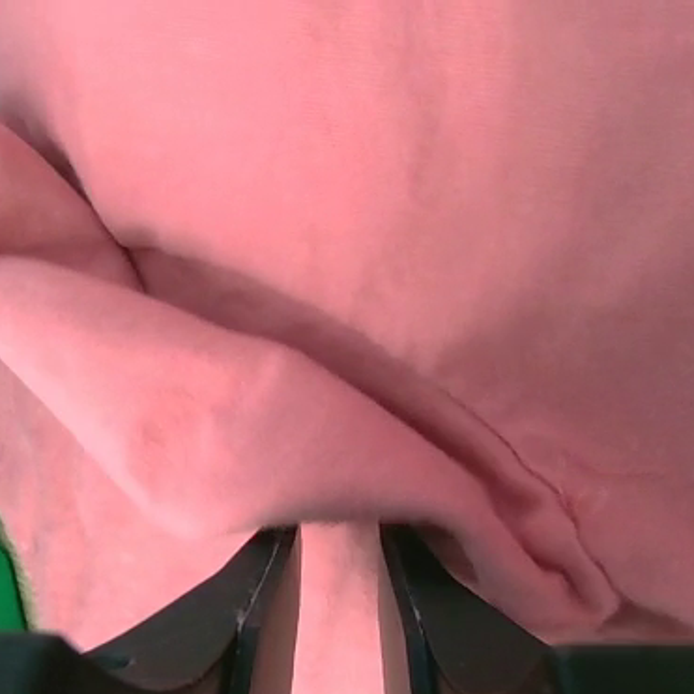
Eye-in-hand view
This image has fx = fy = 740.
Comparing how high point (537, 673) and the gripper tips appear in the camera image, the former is lower.
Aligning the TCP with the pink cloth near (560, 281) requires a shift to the right.
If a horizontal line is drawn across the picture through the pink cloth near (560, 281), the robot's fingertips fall below it.
